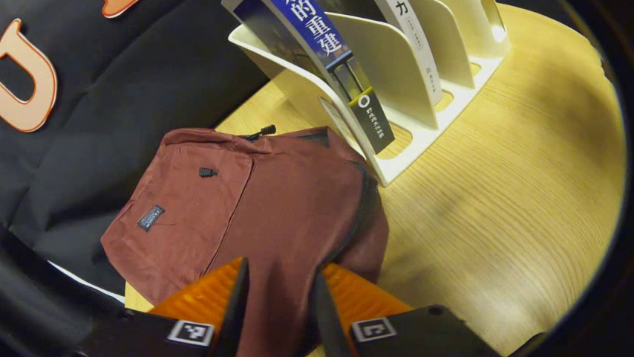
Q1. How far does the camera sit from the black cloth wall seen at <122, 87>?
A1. 13.4 inches.

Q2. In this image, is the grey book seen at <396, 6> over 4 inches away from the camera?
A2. Yes.

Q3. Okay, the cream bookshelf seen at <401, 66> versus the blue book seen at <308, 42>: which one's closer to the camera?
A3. The blue book.

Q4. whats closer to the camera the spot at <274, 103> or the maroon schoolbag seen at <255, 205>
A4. The maroon schoolbag seen at <255, 205>.

